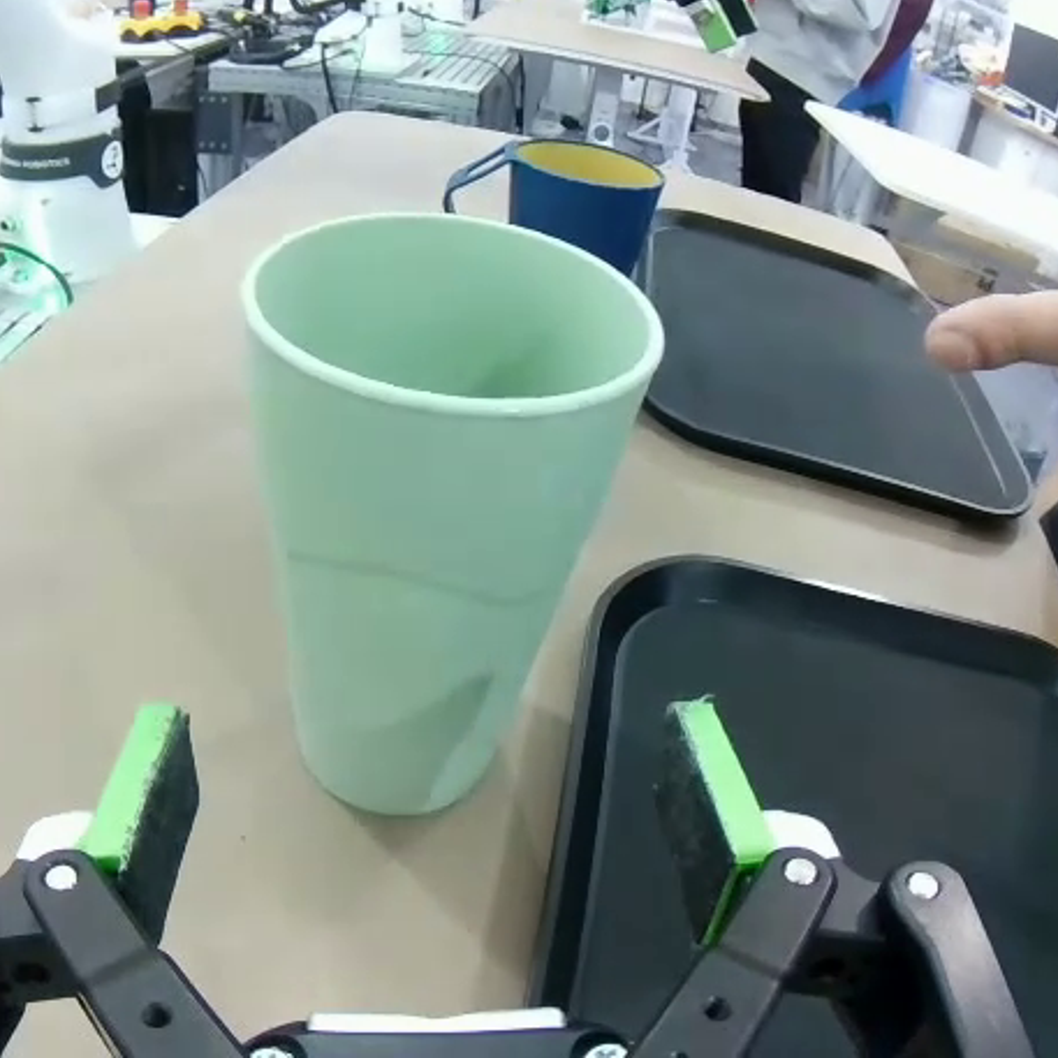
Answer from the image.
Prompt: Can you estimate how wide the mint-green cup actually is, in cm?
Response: approximately 7.0 cm

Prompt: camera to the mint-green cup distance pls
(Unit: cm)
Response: approximately 22.5 cm

